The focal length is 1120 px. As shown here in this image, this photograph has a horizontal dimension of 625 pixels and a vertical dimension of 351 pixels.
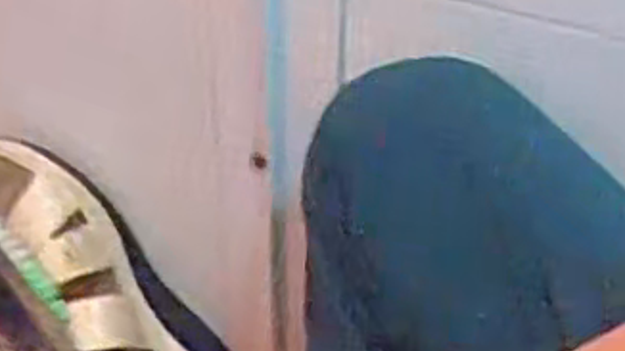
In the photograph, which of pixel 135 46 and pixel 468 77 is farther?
pixel 135 46

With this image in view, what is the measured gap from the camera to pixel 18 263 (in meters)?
0.685

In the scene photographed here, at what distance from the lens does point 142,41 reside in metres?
0.667

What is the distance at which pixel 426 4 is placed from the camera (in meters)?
0.551

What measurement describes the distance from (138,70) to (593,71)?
0.282 m

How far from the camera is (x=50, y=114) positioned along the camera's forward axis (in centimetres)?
74.2

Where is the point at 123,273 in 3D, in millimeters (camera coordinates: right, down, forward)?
(-120, 63, 738)

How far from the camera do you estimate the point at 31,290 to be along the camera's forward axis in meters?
0.685

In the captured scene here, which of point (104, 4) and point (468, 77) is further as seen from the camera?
point (104, 4)

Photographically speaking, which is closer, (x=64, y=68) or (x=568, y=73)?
(x=568, y=73)

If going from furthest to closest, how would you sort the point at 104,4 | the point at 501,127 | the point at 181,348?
the point at 181,348 > the point at 104,4 > the point at 501,127

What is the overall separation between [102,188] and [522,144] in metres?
0.348

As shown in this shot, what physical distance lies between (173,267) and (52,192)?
12.0 cm

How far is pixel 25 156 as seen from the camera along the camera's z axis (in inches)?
28.32

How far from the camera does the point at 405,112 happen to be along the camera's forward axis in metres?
0.517

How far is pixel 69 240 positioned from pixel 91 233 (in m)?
0.018

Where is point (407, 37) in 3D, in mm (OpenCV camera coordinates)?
(48, -70, 570)

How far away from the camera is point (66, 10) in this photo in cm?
67.0

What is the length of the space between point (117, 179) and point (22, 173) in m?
0.068

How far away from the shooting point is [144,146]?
0.734m

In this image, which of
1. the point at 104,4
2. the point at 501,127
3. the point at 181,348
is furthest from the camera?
the point at 181,348

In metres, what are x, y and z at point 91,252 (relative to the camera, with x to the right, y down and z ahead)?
(-0.137, 0.048, 0.720)

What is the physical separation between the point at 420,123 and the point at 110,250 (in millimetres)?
291
